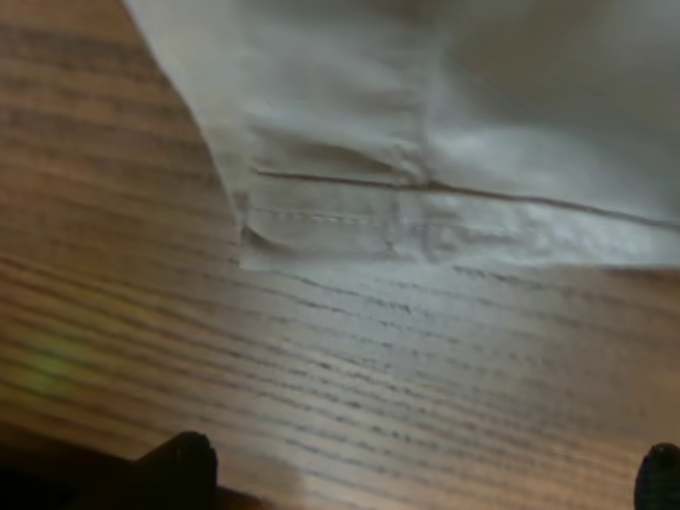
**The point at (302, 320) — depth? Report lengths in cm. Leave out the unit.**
13.2

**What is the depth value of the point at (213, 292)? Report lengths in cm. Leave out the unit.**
13.4

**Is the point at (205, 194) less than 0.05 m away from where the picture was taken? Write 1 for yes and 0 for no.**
0

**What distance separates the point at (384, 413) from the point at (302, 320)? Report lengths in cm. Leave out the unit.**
3.3

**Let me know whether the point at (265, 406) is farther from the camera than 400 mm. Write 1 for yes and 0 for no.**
0

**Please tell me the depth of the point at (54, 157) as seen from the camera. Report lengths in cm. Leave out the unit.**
12.4

